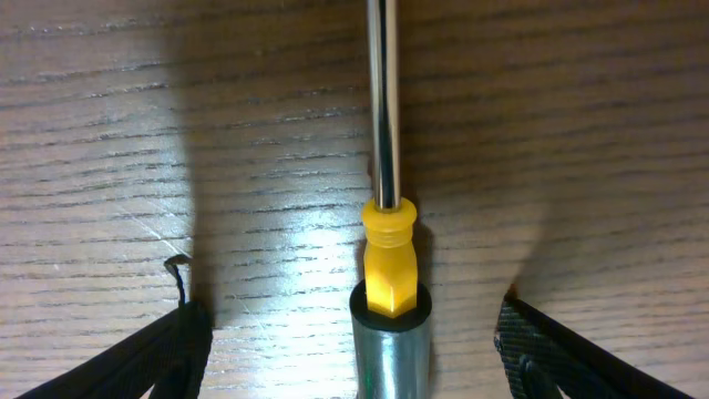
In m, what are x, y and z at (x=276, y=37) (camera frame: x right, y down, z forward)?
(-0.013, -0.027, 0.061)

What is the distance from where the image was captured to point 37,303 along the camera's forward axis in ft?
0.314

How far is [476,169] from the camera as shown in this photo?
0.241ft

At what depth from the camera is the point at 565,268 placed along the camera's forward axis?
8.7 cm

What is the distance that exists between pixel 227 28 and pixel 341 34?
1.9 centimetres

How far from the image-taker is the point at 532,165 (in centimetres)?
7.3

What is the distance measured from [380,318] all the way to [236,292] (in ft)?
0.130

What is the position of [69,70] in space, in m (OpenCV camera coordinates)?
(-0.051, -0.023, 0.064)

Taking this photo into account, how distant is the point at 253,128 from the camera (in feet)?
0.227

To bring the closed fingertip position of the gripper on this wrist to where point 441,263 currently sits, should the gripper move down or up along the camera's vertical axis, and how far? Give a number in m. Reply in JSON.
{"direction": "up", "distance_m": 0.019}

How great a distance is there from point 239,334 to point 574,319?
92 millimetres

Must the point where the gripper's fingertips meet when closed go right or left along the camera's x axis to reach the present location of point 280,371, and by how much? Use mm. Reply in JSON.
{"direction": "left", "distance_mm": 21}

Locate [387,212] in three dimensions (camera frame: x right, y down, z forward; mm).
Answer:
(7, 3, 67)

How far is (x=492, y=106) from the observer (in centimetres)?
6.7

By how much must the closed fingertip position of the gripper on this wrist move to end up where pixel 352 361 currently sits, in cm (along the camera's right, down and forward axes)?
(0.1, 1.4, 1.2)

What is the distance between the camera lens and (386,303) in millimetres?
74

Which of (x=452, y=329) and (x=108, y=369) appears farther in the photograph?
(x=452, y=329)

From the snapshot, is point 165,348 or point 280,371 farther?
point 280,371

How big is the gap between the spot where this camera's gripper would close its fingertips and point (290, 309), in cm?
1.7

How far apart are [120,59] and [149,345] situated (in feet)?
0.180

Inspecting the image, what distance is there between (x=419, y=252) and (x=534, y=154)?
0.033 m

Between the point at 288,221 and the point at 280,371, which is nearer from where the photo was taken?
the point at 288,221

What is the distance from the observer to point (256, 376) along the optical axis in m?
0.112

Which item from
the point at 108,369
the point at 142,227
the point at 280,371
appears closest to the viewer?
the point at 108,369

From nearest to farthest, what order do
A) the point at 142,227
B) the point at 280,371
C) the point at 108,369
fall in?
the point at 108,369 < the point at 142,227 < the point at 280,371

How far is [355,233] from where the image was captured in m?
0.082

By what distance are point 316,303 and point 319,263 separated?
0.045ft
